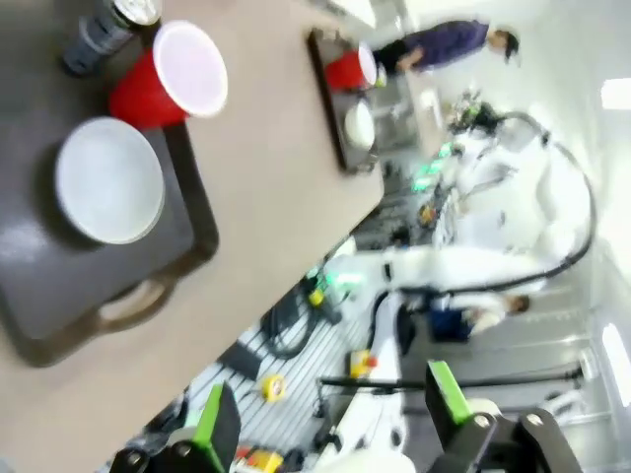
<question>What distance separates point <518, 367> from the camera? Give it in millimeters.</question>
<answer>approx. 3229 millimeters</answer>
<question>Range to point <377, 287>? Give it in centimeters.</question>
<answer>approx. 105.3 centimeters</answer>
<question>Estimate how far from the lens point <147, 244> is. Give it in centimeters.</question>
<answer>approx. 36.6 centimeters</answer>
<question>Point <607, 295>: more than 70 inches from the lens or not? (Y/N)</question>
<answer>Y</answer>
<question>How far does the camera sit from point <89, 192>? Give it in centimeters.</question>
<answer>approx. 29.0 centimeters</answer>
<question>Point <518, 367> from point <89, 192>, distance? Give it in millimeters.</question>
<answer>approx. 4026 millimeters</answer>
